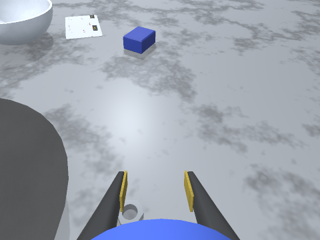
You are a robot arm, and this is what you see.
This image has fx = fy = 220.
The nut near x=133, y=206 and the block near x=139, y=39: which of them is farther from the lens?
The block.
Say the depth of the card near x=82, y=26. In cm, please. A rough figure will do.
It's 35 centimeters away.
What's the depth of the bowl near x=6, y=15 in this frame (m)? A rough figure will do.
Roughly 0.33 meters.
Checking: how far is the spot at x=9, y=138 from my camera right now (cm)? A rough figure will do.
The camera is 18 centimeters from the spot at x=9, y=138.
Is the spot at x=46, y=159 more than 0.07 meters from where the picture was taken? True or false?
true
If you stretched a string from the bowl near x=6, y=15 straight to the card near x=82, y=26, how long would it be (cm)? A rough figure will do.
It's about 11 centimeters.
